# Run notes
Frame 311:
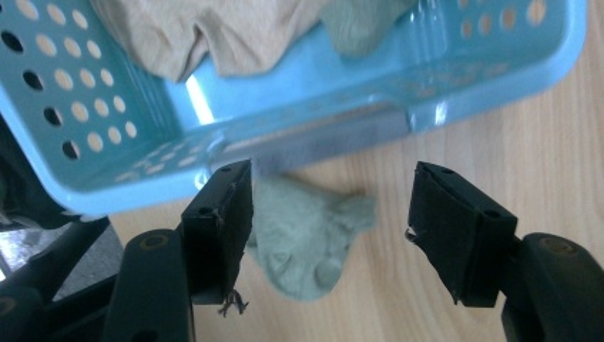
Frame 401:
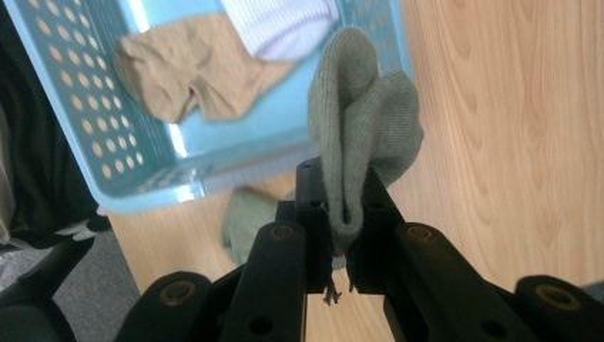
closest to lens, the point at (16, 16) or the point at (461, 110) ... the point at (16, 16)
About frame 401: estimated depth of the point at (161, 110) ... 0.248 m
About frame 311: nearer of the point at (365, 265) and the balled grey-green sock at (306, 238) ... the balled grey-green sock at (306, 238)
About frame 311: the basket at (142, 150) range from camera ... 0.177 m
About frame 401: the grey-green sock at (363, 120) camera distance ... 0.090 m
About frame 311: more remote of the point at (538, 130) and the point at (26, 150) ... the point at (538, 130)
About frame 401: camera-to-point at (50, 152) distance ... 0.296 m
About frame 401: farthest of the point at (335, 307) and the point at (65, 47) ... the point at (335, 307)
